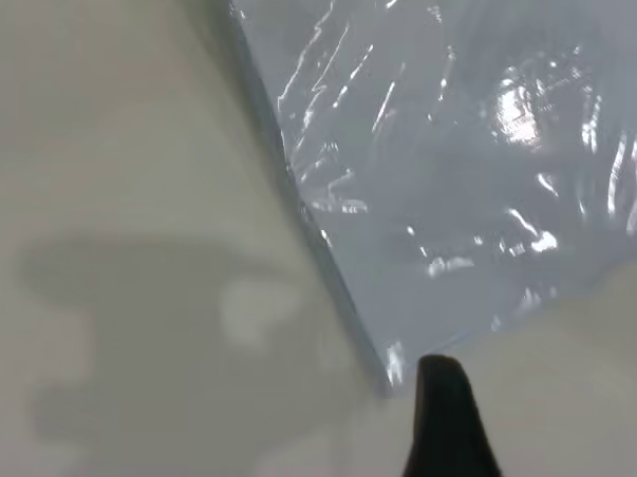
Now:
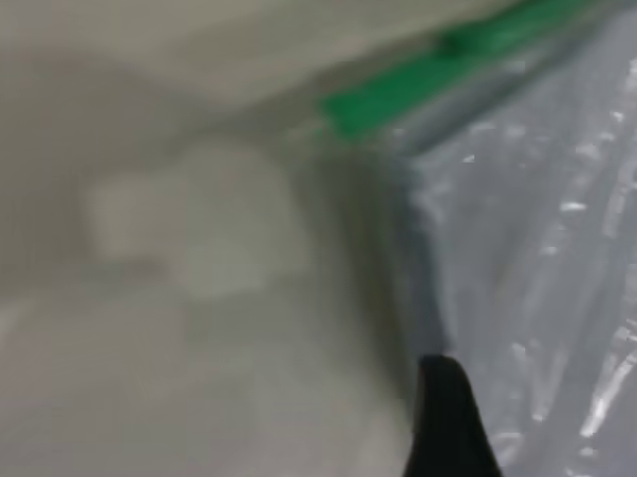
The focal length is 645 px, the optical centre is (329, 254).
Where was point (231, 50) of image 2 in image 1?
out of view
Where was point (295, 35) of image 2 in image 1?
out of view
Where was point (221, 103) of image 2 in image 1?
out of view
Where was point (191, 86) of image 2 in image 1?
out of view
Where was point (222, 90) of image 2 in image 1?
out of view
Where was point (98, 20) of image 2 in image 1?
out of view
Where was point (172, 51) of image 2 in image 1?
out of view
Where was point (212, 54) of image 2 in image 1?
out of view
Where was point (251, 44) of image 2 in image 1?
out of view
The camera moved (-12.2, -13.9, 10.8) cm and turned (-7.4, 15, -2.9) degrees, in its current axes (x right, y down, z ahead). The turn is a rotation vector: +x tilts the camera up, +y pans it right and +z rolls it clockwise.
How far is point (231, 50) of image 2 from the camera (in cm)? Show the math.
Match in image 1: out of view, so can't triangulate
Depth ≈ 15.7 cm
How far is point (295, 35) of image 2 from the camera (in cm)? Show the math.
Match in image 1: out of view, so can't triangulate
Depth ≈ 16.6 cm
